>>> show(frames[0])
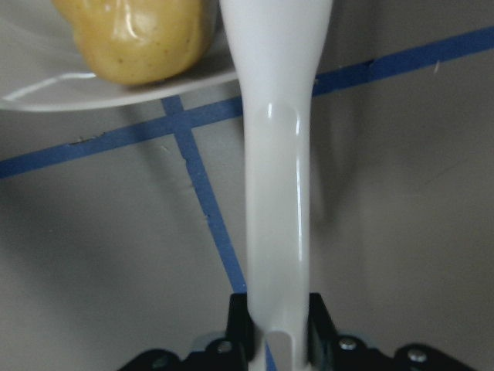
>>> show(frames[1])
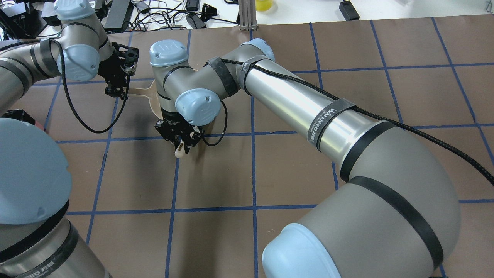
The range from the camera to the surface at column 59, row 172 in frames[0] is 8.0 inches.
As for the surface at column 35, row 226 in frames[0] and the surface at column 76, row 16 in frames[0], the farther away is the surface at column 35, row 226 in frames[0].
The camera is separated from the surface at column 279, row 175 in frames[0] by 4.8 inches.
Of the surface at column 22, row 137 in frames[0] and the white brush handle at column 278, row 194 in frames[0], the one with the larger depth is the surface at column 22, row 137 in frames[0].
